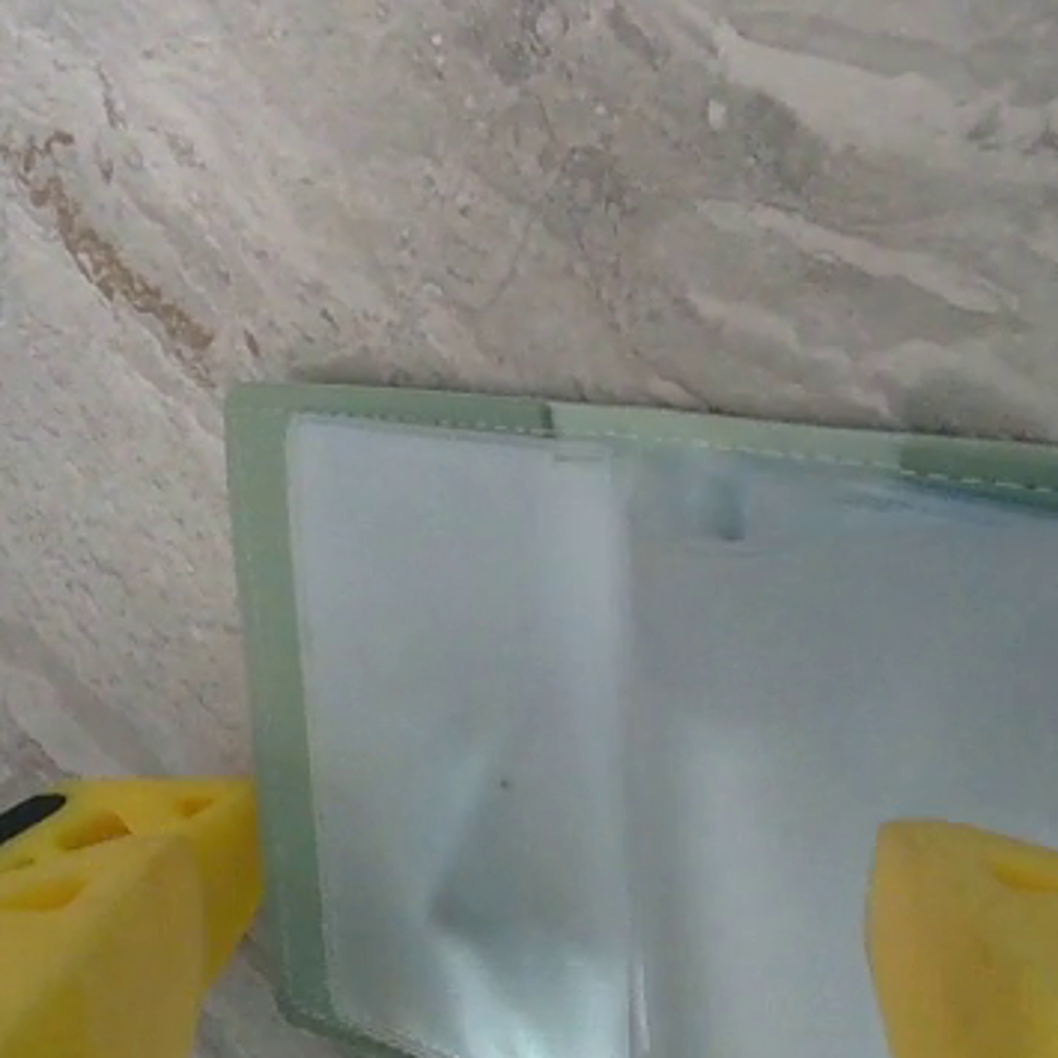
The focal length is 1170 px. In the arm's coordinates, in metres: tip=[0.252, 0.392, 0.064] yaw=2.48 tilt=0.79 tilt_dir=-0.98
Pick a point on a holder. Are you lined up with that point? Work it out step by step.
Holder: at (758, 713)
Spot straight below the gripper: (761, 740)
Gap right in the picture ≈ -0.001 m
Gap up in the picture ≈ 0.003 m
Picture right, in the arm's axes = (cos(yaw), sin(yaw)) = (cos(2.48), sin(2.48)) = (-0.789, 0.614)
Picture up, in the arm's axes = (-sin(yaw), cos(yaw)) = (-0.614, -0.789)
Move = gap right × picture right + gap up × picture up = -0.001 × (-0.789, 0.614) + 0.003 × (-0.614, -0.789) = (-0.001, -0.003) m
New position = tip + move = (0.252, 0.392) + (-0.001, -0.003) = (0.251, 0.389) m
Distance to move = √((-0.001)² + (-0.003)²) = 0.003 m
Lined up (within 0.02 m)? 0.003 < 0.02, so yes
